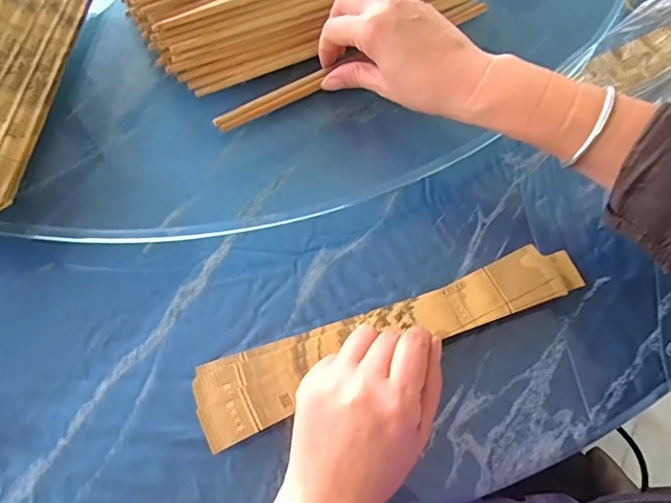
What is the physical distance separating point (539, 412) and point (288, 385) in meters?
0.17

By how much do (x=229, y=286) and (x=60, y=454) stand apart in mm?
153

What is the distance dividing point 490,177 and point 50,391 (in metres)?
0.37

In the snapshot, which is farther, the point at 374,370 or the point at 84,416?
the point at 84,416

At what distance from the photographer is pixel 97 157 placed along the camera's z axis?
40.6cm

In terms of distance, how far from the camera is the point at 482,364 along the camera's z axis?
370 mm

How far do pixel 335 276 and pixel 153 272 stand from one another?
138 millimetres

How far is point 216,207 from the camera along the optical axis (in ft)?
1.34

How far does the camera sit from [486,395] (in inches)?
13.84

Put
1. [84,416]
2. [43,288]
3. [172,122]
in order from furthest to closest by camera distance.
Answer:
[172,122] → [43,288] → [84,416]

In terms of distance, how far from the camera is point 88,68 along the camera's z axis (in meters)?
0.42

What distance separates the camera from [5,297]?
376mm

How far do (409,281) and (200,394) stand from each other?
0.17 meters

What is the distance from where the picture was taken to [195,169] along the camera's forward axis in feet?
1.40

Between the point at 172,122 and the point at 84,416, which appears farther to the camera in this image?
the point at 172,122

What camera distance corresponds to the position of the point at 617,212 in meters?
0.33

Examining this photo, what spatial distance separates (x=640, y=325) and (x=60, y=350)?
41.8 cm

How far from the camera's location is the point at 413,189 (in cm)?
41.4

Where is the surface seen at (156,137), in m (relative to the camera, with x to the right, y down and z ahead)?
(-0.149, -0.095, 0.425)

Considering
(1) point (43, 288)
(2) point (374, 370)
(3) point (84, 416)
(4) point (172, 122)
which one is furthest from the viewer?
(4) point (172, 122)

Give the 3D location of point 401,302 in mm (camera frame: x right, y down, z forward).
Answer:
(47, 36, 359)

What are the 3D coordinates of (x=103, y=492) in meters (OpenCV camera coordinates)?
(-0.147, 0.153, 0.323)
